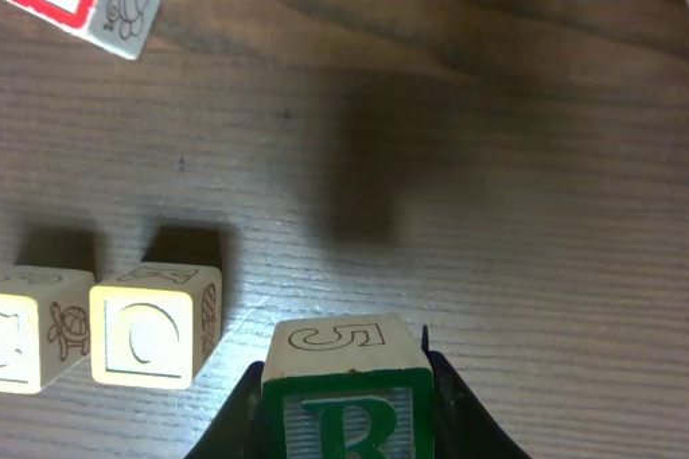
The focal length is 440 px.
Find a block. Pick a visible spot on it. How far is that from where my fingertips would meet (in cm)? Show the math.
Where the fingertips would meet: pixel (335, 401), depth ≈ 9.5 cm
Block: pixel (347, 374), depth ≈ 7.4 cm
Ahead = object depth − fingertip depth = 7.4 − 9.5 = -2.1 cm
Right of the fingertips ≈ 0.2 cm
Down from the fingertips ≈ -1.2 cm
Total distance = √(ahead² + right² + down²) = √((-2.1)² + 0.2² + (-1.2)²) = 2.4 cm
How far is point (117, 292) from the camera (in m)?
0.12
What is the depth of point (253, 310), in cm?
15.4
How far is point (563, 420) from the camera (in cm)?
15.8
